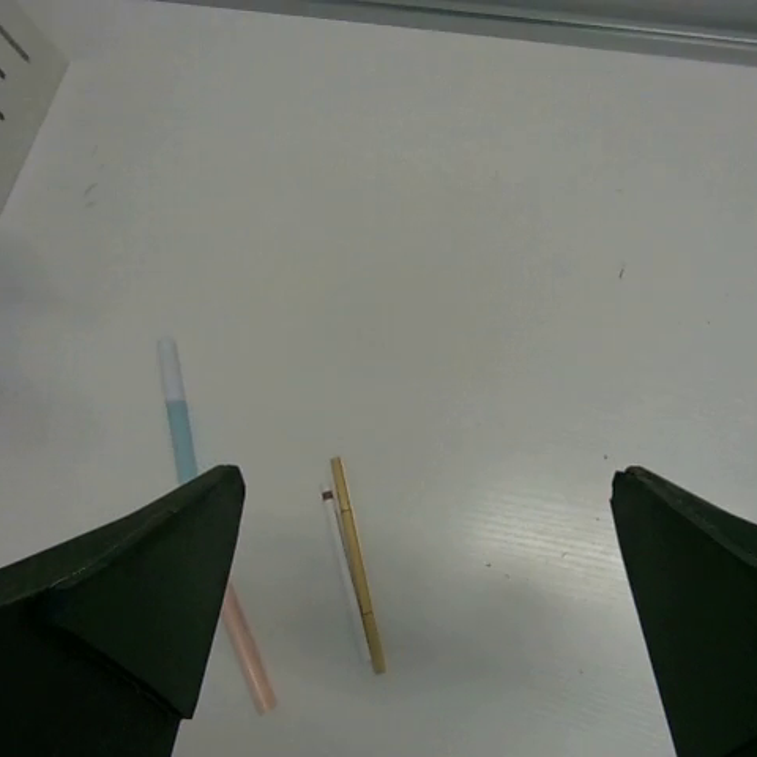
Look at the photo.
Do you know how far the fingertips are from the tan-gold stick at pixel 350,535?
0.313 m
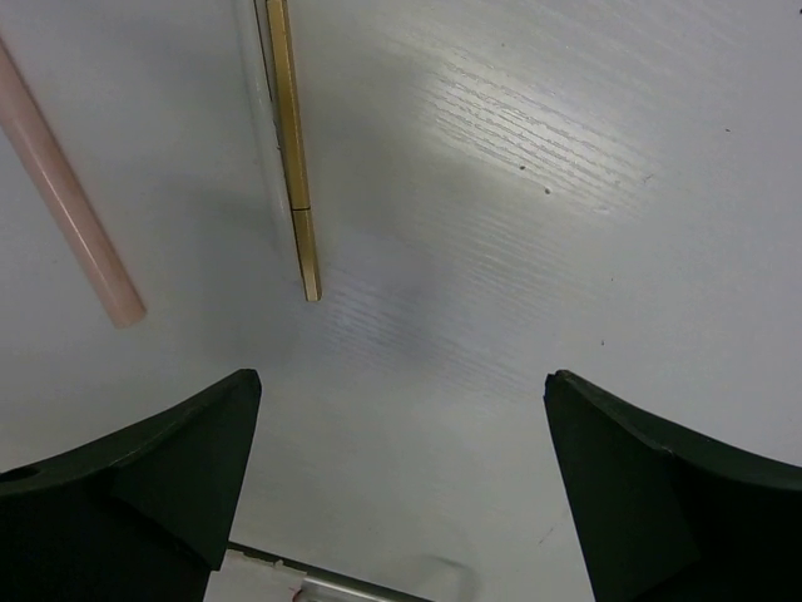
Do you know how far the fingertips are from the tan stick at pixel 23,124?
0.173 m
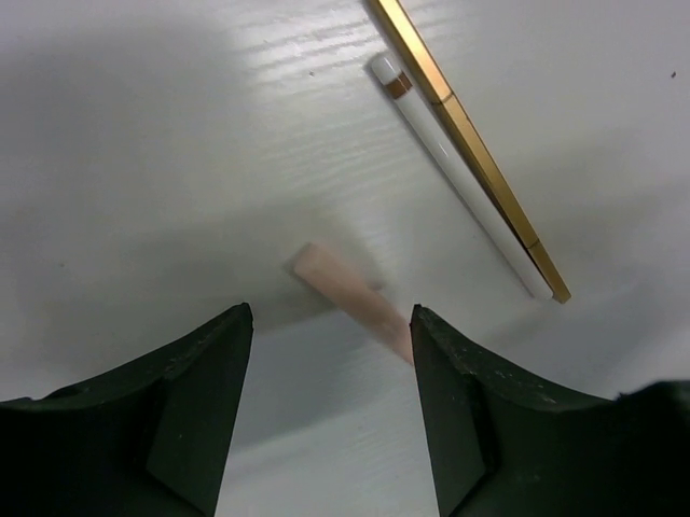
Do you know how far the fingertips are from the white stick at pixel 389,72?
0.081 m
